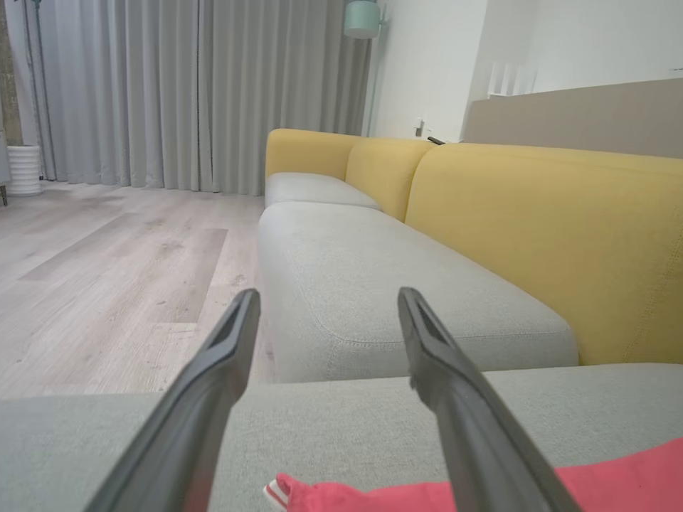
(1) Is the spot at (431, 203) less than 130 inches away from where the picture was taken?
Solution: Yes
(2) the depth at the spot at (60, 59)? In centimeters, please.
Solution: The depth is 282.2 centimeters.
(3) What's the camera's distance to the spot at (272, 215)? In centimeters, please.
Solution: It's 131.8 centimeters away.
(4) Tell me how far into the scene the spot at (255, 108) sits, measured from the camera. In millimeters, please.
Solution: 3306 millimeters or so.
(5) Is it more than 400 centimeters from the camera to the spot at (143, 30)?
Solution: No
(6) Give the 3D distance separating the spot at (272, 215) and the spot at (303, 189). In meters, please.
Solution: approx 0.667 meters
